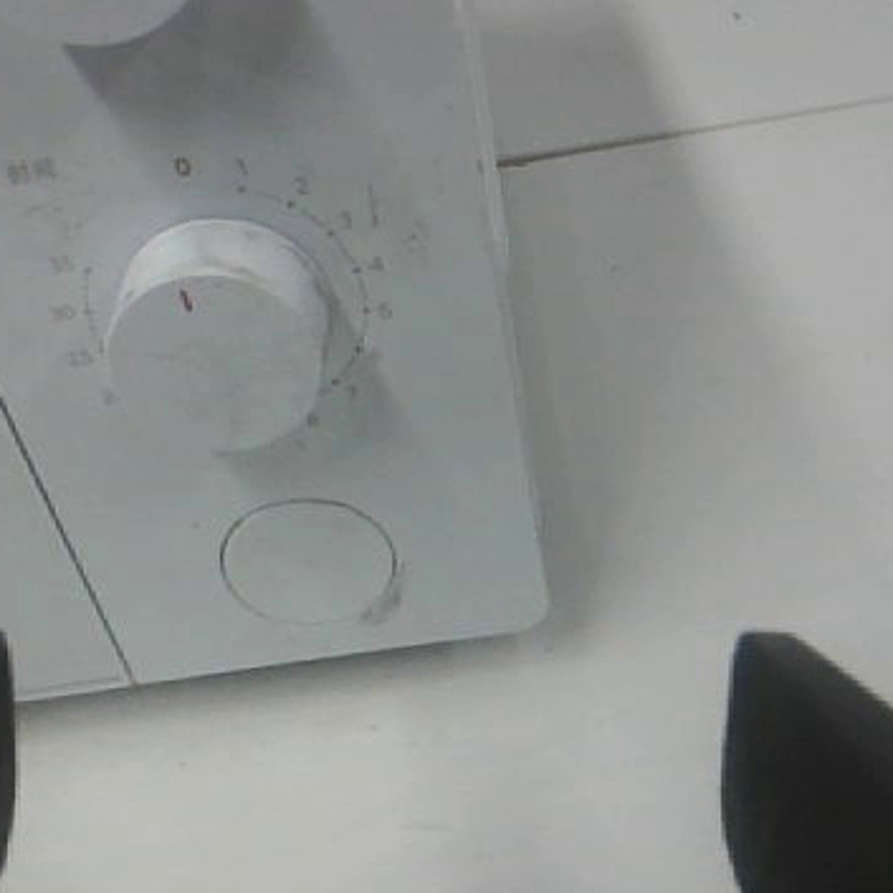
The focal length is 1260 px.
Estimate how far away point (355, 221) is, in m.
0.210
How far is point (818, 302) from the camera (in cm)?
37.8
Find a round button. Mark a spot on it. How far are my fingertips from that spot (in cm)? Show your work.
Where the fingertips would meet: at (373, 717), depth ≈ 12.0 cm
Round button: at (307, 562), depth ≈ 25.7 cm
Forward = object depth − fingertip depth = 25.7 − 12.0 = 13.7 cm
Right of the fingertips ≈ -1.3 cm
Down from the fingertips ≈ 0.4 cm
Distance = √(forward² + right² + down²) = √(13.7² + (-1.3)² + 0.4²) = 13.8 cm
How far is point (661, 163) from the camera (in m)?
0.465
